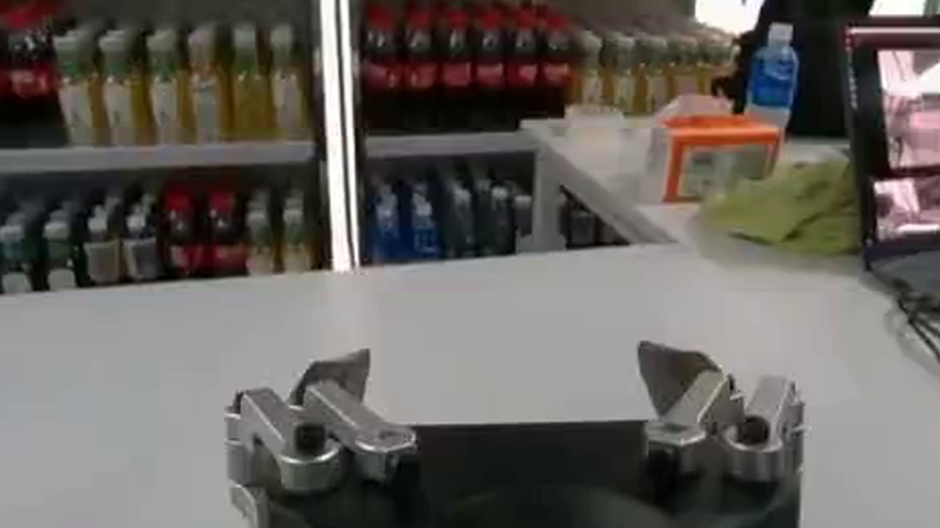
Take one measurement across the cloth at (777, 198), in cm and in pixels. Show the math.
Actual size ≈ 8.4 cm
Endpoints: (774, 170), (783, 247)
Apparent size = √((783 - 774)² + (247 - 170)²) = 78 px
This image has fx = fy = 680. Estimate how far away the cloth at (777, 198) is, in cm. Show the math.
Depth = focal length × actual size / apparent size = 680 × 8.4 / 78 = 73.2 cm
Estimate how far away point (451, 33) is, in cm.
134.2
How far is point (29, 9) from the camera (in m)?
1.219
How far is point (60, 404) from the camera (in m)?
0.418
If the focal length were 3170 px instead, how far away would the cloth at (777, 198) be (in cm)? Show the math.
Depth = focal length × actual size / apparent size = 3170 × 8.4 / 78 = 341.4 cm
